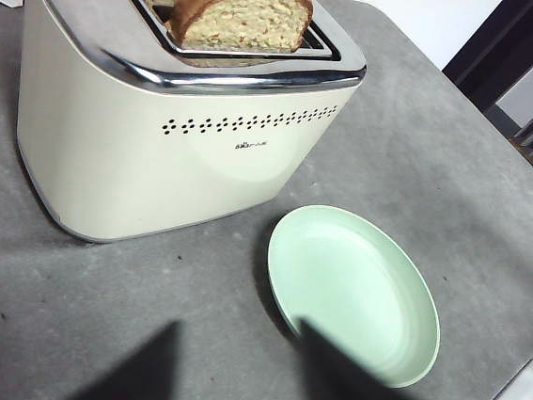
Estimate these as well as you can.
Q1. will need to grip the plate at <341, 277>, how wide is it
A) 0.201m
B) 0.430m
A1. A

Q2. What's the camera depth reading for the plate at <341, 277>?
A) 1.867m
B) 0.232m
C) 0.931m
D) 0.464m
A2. D

